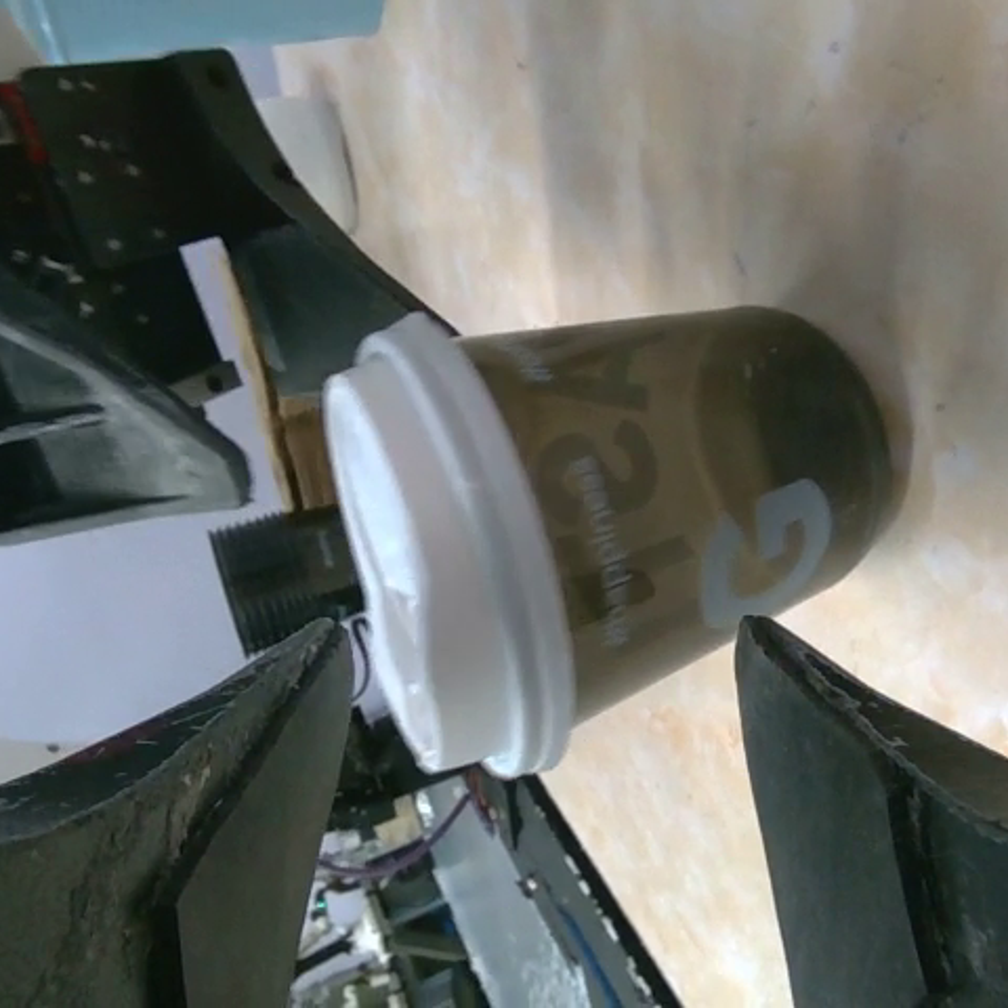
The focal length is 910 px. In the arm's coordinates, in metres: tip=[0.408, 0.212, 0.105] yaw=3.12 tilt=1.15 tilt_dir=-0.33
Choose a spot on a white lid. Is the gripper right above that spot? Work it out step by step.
White lid: at (471, 652)
Where the gripper would land: (552, 632)
Error right in the image ≈ -0.002 m
Error up in the image ≈ -0.001 m
Image right, in the arm's axes = (cos(yaw), sin(yaw)) = (cos(3.12), sin(3.12)) = (-1.000, 0.022)
Image up, in the arm's axes = (-sin(yaw), cos(yaw)) = (-0.022, -1.000)
Move = error right · image right + error up · image up = -0.002 · (-1.000, 0.022) + (-0.001) · (-0.022, -1.000) = (0.002, 0.001) m
Target = tip + move = (0.408, 0.212) + (0.002, 0.001) = (0.410, 0.213) m
Length of the move = √(0.002² + 0.001²) = 0.002 m
Lined up (within 0.02 m)? 0.002 < 0.02, so yes
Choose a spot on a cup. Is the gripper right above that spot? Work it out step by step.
Cup: at (614, 477)
Where the gripper would land: (552, 632)
Error right in the image ≈ -0.014 m, ignoring height (the point only appears right of the landing spot because of the viewpoint)
Error up in the image ≈ 0.017 m
Image right, in the arm's axes = (cos(yaw), sin(yaw)) = (cos(3.12), sin(3.12)) = (-1.000, 0.022)
Image up, in the arm's axes = (-sin(yaw), cos(yaw)) = (-0.022, -1.000)
Move = error right · image right + error up · image up = -0.014 · (-1.000, 0.022) + 0.017 · (-0.022, -1.000) = (0.014, -0.017) m
Target = tip + move = (0.408, 0.212) + (0.014, -0.017) = (0.422, 0.195) m
Length of the move = √(0.014² + (-0.017)²) = 0.022 m
Lined up (within 0.02 m)? 0.022 ≥ 0.02, so no
